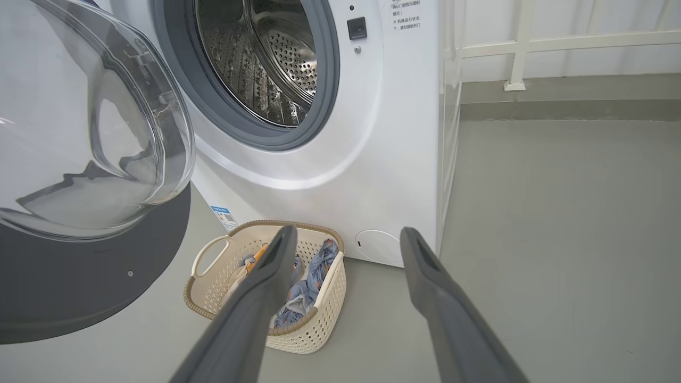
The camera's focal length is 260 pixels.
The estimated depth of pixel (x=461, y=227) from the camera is 0.631 metres.
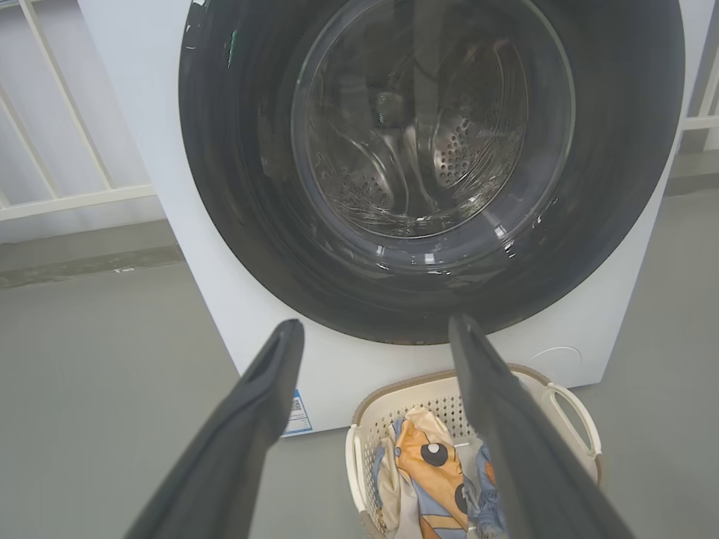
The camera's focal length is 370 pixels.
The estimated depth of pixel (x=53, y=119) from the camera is 1.059 metres.
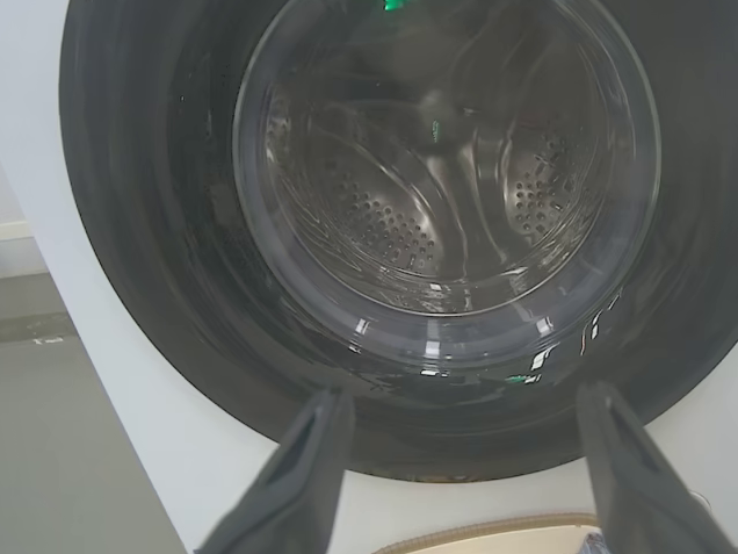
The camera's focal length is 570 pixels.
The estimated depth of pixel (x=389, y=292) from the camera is 0.486 metres.
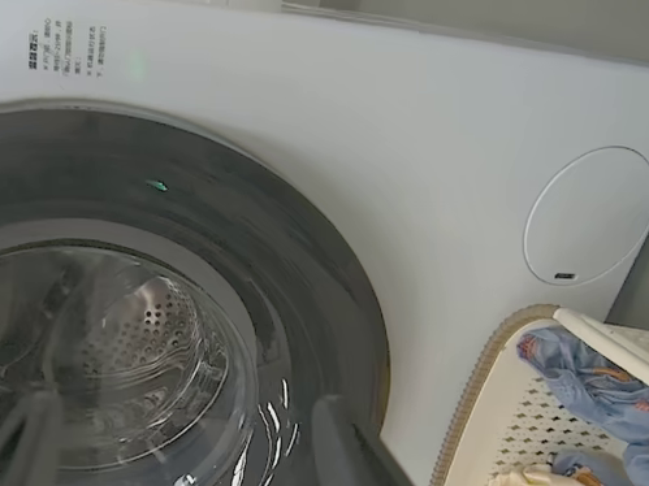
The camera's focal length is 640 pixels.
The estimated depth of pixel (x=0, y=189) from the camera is 0.354 metres.
